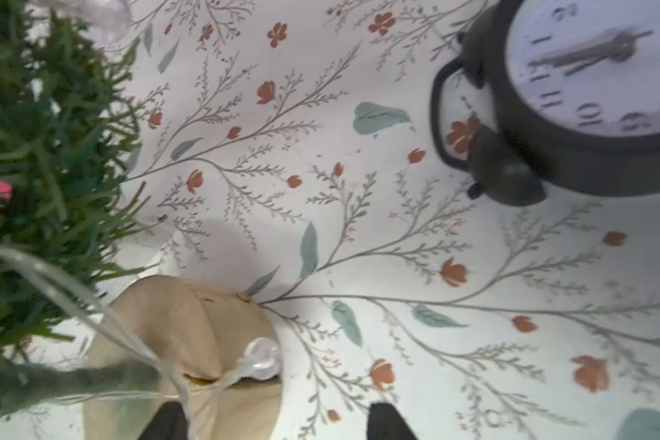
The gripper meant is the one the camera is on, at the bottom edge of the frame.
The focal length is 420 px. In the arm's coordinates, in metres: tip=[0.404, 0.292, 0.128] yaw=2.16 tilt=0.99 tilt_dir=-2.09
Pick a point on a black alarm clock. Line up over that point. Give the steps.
Black alarm clock: pixel (640, 50)
Going straight down, the gripper lands at: (422, 403)
Offset right in the image: about 0.097 m
Offset up in the image: about 0.108 m
Image right, in the arm's axes = (cos(yaw), sin(yaw)) = (cos(2.16), sin(2.16)) = (-0.556, 0.831)
Image up, in the arm's axes = (-sin(yaw), cos(yaw)) = (-0.831, -0.556)
Move = offset right * image right + offset up * image up = 0.097 * (-0.556, 0.831) + 0.108 * (-0.831, -0.556) = (-0.144, 0.021) m
Goal = tip + move = (0.404, 0.292) + (-0.144, 0.021) = (0.260, 0.313) m
Distance to move = sqrt((-0.144)^2 + 0.021^2) = 0.146 m
Already lined up (within 0.02 m)? 0.146 >= 0.02, so no
